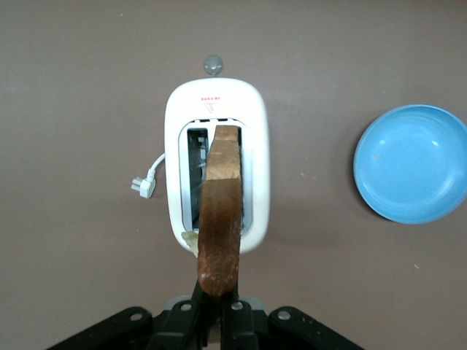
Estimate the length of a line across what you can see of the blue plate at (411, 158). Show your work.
Actual size ≈ 19.8 cm
Edge pixels: (410, 105), (410, 223)
Apparent size = 223 - 105 = 118 px
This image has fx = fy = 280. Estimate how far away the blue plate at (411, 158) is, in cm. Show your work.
Distance = focal length * actual size / apparent size = 280 * 19.8 / 118 = 47.0 cm
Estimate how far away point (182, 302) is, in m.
0.12
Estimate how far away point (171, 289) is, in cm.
53.4
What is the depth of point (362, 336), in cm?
52.7
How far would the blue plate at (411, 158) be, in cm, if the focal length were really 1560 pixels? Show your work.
Distance = focal length * actual size / apparent size = 1560 * 19.8 / 118 = 261.8 cm
